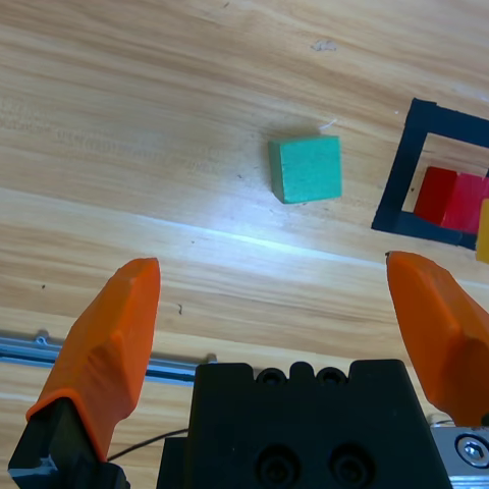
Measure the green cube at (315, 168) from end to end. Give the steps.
Actual span ≈ 4.7 cm
Edges: (271, 172), (340, 166)
Span in the image = √((340 − 271)² + (172 − 166)²) = 69 px
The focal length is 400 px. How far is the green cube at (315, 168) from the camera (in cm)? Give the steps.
Depth = focal length × actual span / span in the image = 400 × 4.7 / 69 = 27.2 cm
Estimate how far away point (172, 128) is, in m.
0.281
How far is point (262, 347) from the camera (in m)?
0.344
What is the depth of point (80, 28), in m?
0.254
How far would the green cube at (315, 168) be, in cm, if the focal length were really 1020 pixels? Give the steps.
Depth = focal length × actual span / span in the image = 1020 × 4.7 / 69 = 69.5 cm
